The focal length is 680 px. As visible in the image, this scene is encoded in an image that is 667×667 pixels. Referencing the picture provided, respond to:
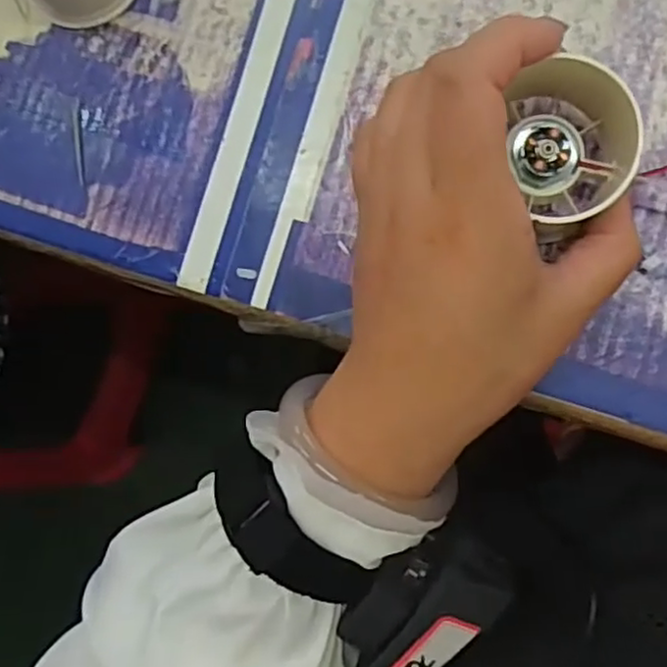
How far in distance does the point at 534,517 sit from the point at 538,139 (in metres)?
0.17

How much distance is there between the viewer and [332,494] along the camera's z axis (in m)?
0.22

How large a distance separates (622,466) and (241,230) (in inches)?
8.17

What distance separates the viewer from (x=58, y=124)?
28.5cm

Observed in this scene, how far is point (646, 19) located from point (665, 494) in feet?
0.65

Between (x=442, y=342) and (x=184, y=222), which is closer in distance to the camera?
(x=442, y=342)

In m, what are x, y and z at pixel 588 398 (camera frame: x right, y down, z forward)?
(0.094, 0.024, 0.246)

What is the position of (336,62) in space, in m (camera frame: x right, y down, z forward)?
(0.001, -0.108, 0.264)

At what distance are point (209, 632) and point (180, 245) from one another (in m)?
0.14

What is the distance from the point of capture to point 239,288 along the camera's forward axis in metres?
0.27

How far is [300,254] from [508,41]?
0.12 m

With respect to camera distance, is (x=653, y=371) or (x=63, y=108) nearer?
(x=653, y=371)

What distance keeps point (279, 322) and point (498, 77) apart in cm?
12.9

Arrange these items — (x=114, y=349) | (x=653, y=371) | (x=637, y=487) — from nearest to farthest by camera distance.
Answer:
1. (x=653, y=371)
2. (x=637, y=487)
3. (x=114, y=349)

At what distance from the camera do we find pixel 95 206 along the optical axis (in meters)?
0.28

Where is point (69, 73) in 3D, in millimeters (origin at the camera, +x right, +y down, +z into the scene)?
(-110, -109, 283)

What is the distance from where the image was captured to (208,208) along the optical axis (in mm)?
273

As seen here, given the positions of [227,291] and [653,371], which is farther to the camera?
[227,291]

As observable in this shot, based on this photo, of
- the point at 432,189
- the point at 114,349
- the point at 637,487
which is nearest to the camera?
the point at 432,189

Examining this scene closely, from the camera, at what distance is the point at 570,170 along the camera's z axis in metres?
0.22

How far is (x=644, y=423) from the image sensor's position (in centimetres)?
24.2

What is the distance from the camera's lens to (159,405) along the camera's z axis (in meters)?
1.01

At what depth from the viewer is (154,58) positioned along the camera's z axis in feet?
0.92
